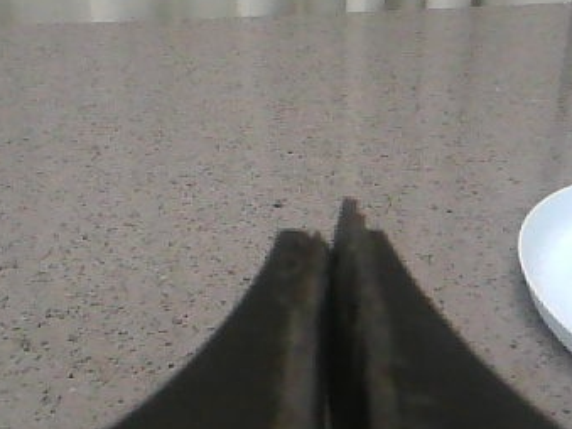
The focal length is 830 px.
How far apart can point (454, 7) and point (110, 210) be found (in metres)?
0.452

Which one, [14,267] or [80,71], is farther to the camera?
[80,71]

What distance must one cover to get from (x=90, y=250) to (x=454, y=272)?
7.36 inches

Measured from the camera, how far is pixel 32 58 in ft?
2.196

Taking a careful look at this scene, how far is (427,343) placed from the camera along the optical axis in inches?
3.49

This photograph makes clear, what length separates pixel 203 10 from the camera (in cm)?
77.0

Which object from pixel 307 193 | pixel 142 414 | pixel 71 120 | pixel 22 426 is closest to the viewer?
pixel 142 414

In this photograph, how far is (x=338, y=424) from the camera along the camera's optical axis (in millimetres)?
104

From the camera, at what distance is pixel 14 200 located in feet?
1.587

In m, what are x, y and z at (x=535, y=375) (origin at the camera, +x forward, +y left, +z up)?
(0.359, -0.106, -0.068)

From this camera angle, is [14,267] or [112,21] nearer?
[14,267]

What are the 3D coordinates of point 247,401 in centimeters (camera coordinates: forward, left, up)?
(7.7, 0.3, -1.6)

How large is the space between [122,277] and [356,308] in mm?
335

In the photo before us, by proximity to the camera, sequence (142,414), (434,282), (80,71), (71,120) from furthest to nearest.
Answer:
(80,71) > (71,120) > (434,282) > (142,414)

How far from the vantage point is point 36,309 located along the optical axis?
401 millimetres

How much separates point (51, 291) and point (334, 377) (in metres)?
0.326

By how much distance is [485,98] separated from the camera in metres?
0.600

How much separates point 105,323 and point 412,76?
33.9 centimetres

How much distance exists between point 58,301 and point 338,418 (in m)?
0.321

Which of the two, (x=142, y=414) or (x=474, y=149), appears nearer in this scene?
(x=142, y=414)

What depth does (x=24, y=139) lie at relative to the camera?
1.799 feet

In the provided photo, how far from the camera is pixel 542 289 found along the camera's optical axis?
0.393m

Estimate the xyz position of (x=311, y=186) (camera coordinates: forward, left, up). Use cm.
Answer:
(49.4, -1.5, 1.6)
